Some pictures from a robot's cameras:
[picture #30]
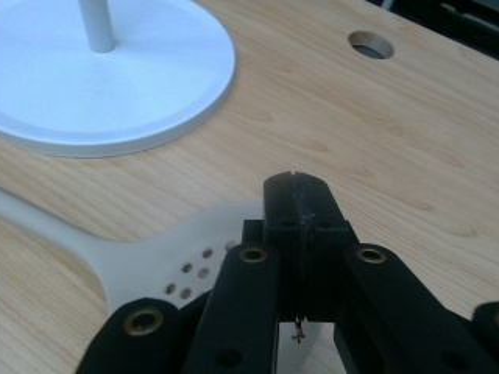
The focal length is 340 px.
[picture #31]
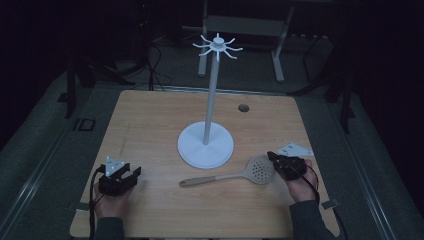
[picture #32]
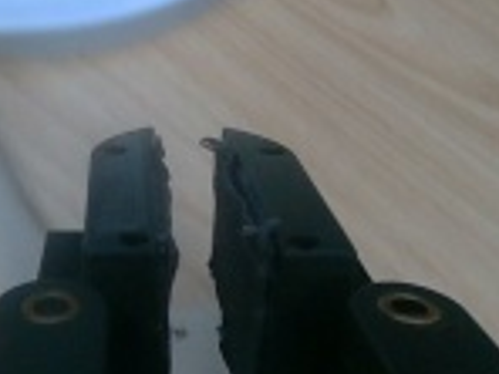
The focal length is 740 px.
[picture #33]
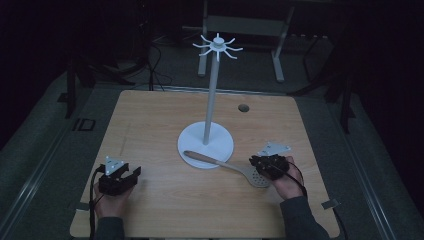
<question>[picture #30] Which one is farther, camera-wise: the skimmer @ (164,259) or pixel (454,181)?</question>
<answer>Pixel (454,181).</answer>
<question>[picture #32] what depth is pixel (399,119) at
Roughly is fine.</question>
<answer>0.22 metres.</answer>
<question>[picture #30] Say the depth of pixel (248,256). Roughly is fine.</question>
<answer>0.08 metres.</answer>
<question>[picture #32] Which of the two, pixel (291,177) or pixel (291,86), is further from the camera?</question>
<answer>Pixel (291,86).</answer>
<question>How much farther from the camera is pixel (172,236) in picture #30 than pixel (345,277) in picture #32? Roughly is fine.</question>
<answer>0.11 metres.</answer>
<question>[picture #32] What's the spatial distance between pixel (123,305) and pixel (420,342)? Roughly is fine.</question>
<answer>0.03 metres.</answer>
